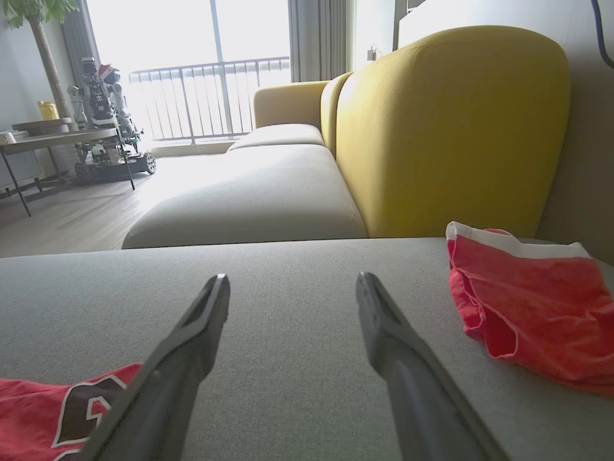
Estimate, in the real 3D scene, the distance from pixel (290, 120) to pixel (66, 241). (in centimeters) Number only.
195.1
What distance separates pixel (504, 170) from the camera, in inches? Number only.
23.0
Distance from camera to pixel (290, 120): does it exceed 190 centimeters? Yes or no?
Yes.
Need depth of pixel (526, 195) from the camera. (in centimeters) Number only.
60.2
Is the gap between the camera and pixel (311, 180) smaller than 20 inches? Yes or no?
No.
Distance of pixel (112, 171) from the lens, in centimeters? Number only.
274.0
